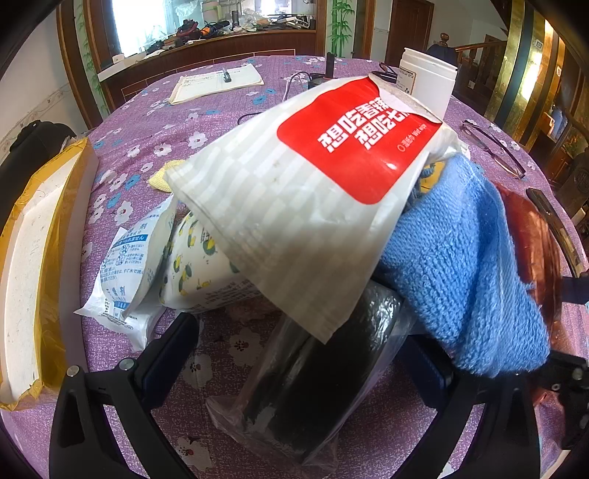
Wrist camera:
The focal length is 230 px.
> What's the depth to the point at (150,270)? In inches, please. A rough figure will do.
4 inches
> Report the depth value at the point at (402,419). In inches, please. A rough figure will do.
3 inches
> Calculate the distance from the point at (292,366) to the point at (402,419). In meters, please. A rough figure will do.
0.07 meters
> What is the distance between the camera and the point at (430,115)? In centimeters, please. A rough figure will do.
7 centimeters
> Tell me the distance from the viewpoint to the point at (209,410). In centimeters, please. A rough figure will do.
9 centimeters
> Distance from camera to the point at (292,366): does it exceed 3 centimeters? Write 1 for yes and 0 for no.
1
